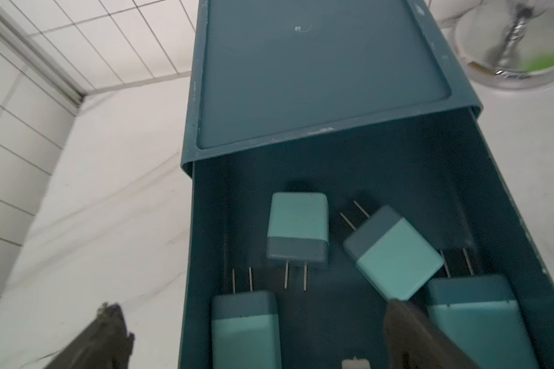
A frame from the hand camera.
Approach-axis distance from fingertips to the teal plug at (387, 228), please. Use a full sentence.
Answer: Only counting the approach direction, the teal plug at (387, 228) is forward of the fingertip plane by 0.100 metres.
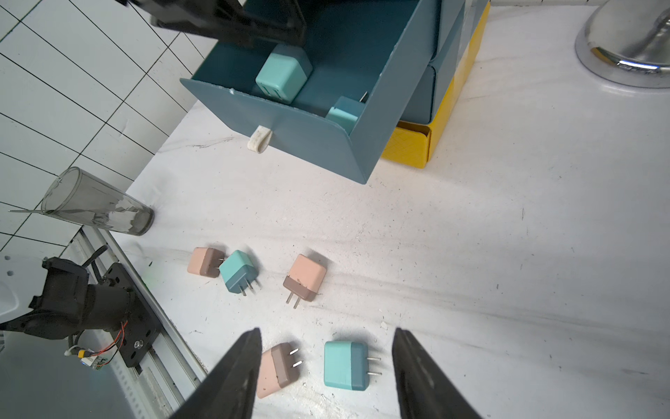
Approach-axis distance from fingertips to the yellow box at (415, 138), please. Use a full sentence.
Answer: Only counting the approach direction, the yellow box at (415, 138) is forward of the fingertip plane by 0.232 metres.
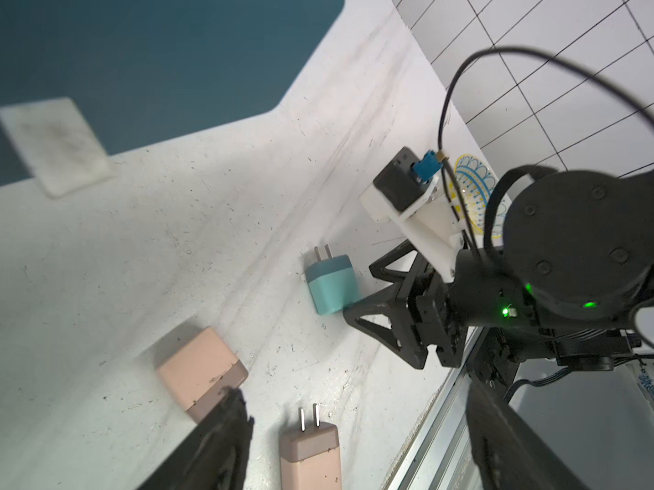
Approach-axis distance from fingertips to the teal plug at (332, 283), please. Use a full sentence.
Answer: Only counting the approach direction, the teal plug at (332, 283) is forward of the fingertip plane by 0.169 metres.
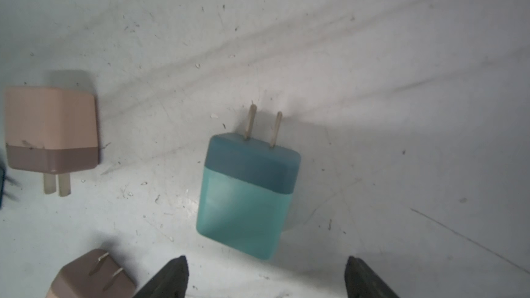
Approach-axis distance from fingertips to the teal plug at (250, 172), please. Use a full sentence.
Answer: Only counting the approach direction, the teal plug at (250, 172) is forward of the fingertip plane by 0.014 metres.
